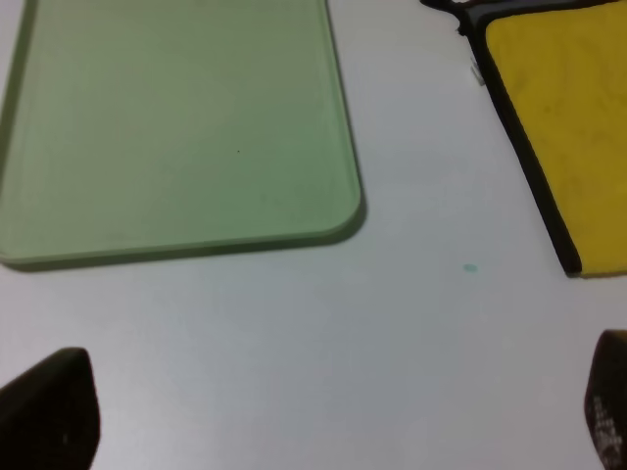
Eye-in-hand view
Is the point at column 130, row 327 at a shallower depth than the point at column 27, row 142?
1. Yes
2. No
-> 1
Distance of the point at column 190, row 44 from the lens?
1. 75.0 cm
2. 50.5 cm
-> 2
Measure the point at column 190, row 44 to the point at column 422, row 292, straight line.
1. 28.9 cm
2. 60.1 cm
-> 1
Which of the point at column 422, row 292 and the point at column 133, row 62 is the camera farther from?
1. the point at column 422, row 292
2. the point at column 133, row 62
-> 2
